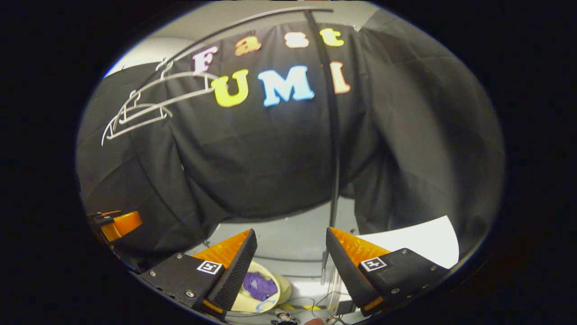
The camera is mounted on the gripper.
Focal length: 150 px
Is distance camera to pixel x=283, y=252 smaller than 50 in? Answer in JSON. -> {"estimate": true}
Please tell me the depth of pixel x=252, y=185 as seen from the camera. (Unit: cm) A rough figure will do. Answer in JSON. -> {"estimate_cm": 118}
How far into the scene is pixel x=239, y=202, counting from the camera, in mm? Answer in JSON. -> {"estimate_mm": 1233}
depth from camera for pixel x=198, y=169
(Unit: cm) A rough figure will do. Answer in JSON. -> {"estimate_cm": 108}
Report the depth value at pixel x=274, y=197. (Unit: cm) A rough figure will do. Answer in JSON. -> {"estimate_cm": 123}
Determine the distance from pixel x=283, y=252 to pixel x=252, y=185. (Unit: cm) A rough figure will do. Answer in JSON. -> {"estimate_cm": 68}
